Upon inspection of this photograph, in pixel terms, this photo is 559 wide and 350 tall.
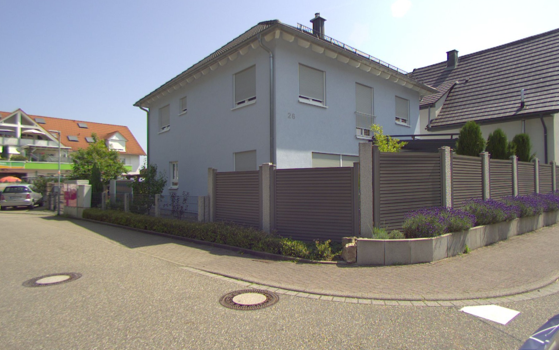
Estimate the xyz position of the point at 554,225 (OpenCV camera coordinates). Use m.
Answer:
(8.18, 1.44, 9.84)

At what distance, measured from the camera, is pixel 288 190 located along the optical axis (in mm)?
7399

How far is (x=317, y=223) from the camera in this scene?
709cm

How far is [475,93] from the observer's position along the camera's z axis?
19.6 metres

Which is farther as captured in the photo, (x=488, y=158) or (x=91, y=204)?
(x=91, y=204)

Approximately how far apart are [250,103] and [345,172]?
571 cm

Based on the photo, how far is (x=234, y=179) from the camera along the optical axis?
8570 mm

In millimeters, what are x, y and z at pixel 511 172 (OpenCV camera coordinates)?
(7097, -66, 10101)

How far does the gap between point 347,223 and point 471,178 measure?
3.93m

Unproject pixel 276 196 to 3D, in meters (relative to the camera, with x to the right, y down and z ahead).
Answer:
(-0.08, 0.48, 7.54)

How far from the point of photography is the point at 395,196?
271 inches

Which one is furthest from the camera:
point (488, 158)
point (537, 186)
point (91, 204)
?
point (91, 204)

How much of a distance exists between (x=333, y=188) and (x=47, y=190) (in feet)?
66.8

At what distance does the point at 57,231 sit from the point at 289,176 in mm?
8333

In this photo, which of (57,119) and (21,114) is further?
(57,119)

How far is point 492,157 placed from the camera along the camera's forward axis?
10747 millimetres

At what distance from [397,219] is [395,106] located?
987 cm

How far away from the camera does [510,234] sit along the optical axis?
8032 millimetres

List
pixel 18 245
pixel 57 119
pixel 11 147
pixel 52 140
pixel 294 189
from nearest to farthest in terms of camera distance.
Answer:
1. pixel 294 189
2. pixel 18 245
3. pixel 11 147
4. pixel 52 140
5. pixel 57 119

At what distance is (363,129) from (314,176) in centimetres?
746

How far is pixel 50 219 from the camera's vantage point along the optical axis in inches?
594

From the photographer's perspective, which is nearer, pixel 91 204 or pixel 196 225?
pixel 196 225

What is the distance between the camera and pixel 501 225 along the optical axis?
767 cm
